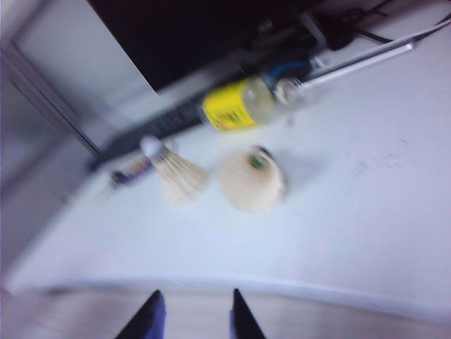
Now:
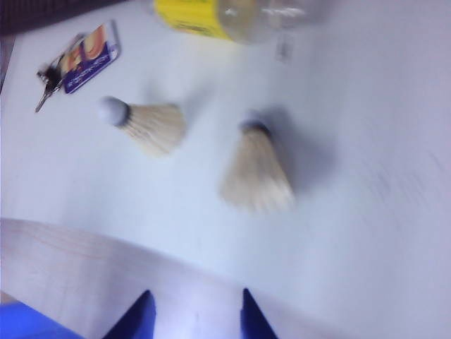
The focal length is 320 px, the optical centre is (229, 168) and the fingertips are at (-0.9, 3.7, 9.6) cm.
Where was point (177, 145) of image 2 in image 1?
[197, 191]
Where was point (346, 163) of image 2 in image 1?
[332, 163]
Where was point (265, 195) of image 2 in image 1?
[263, 195]
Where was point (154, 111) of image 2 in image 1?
[184, 161]
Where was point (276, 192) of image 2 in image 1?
[272, 190]
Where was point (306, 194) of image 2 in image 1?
[298, 191]
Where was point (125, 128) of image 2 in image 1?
[160, 164]
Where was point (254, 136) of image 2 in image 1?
[258, 154]
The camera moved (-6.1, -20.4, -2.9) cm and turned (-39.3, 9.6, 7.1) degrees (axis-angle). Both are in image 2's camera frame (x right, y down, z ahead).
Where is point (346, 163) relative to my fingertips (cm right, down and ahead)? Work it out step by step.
Match in image 1: (332, 163)
Lens distortion: small
With the camera's turn undone = (332, 163) rotated by (39.3, -9.6, -7.1) degrees = (278, -110)
Parallax in y = -110 - 163 = -273 px
Pixels from centre = -110 - 168 = -278 px
Depth = (focal length * move down - pixels from centre * move ahead) / parallax = (320 * (-20.4) - (-278) * (-2.9)) / (-273) = (-6528 - 806.2) / (-273) = -7334.2 / (-273) = 26.9 cm
Right of the camera = (x - centre x) * depth / focal length = (346 - 229) * 26.9 / 320 = 9.8 cm
Down from the camera = (y - centre y) * depth / focal length = (163 - 168) * 26.9 / 320 = -0.4 cm
From the fingertips = (right, down, depth) - fingertips = (9.8, -0.4, 26.9) - (-0.9, 3.7, 9.6) = (10.7, -4.1, 17.3) cm
Would the fingertips close on that exact spot? no
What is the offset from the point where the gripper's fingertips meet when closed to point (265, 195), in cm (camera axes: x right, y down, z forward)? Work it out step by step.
Match in image 1: (263, 195)
Lens distortion: small
With the camera's turn undone = (263, 195) rotated by (39.3, -9.6, -7.1) degrees = (196, -53)
Parallax in y = -53 - 195 = -248 px
Pixels from centre = -53 - 168 = -221 px
Depth = (focal length * move down - pixels from centre * move ahead) / parallax = (320 * (-20.4) - (-221) * (-2.9)) / (-248) = (-6528 - 640.9) / (-248) = -7168.9 / (-248) = 28.9 cm
Right of the camera = (x - centre x) * depth / focal length = (265 - 229) * 28.9 / 320 = 3.3 cm
Down from the camera = (y - centre y) * depth / focal length = (195 - 168) * 28.9 / 320 = 2.4 cm
From the fingertips = (right, down, depth) - fingertips = (3.3, 2.4, 28.9) - (-0.9, 3.7, 9.6) = (4.2, -1.3, 19.3) cm
Would the fingertips close on that exact spot? no
